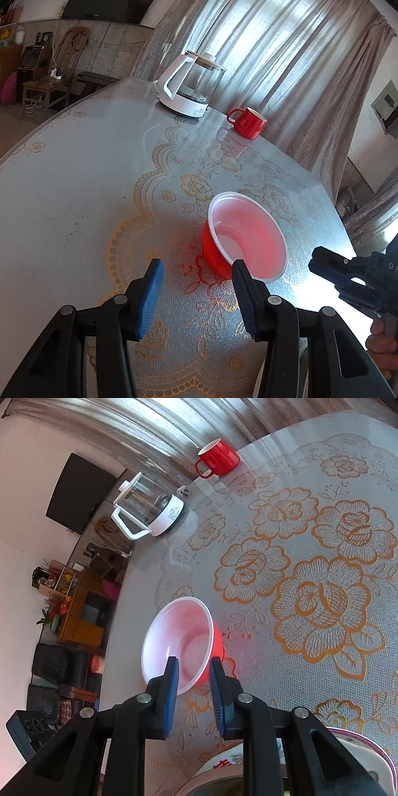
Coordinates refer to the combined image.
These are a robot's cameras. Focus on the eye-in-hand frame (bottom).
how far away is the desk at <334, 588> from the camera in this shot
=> About 0.15m.
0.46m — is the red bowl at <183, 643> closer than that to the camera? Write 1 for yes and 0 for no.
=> 1
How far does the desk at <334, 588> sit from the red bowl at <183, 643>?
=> About 0.20m.
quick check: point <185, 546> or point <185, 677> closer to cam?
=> Point <185, 677>.
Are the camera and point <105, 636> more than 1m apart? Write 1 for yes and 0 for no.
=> 1
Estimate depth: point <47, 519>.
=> About 1.71m.
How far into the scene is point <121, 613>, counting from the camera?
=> About 0.47m.
